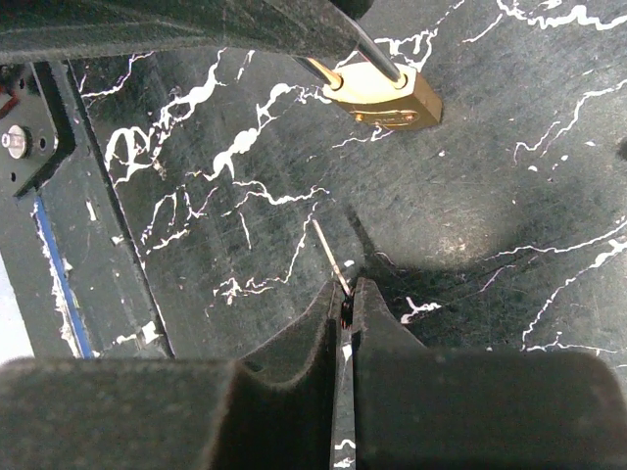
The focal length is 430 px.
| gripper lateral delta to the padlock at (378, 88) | 0.4 in to the right |
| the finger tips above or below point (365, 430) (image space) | above |
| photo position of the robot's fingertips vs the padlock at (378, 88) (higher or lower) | lower |
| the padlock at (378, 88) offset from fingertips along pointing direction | 1.1 in |
